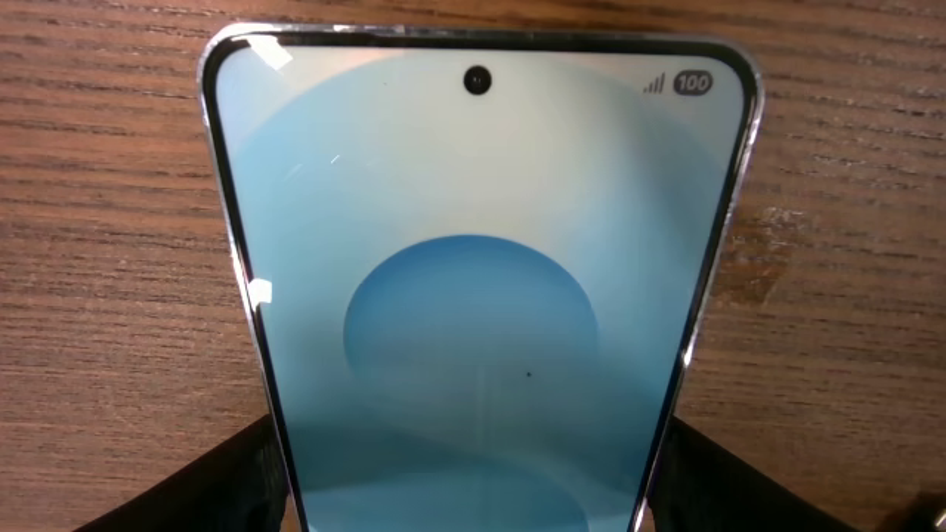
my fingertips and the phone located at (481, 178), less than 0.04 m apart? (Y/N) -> N
